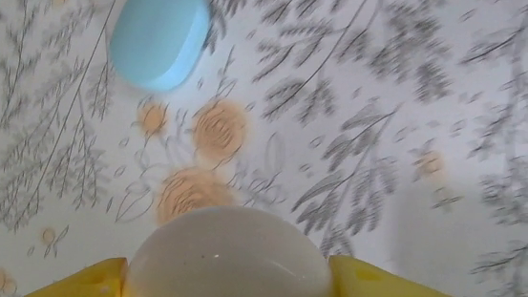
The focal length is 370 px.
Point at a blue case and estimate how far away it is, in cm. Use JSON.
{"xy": [160, 30], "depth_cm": 17.7}
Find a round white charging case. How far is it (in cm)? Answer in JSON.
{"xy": [230, 278], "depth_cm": 7.2}
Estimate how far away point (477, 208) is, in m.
0.155
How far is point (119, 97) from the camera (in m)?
0.208
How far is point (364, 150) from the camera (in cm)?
17.0
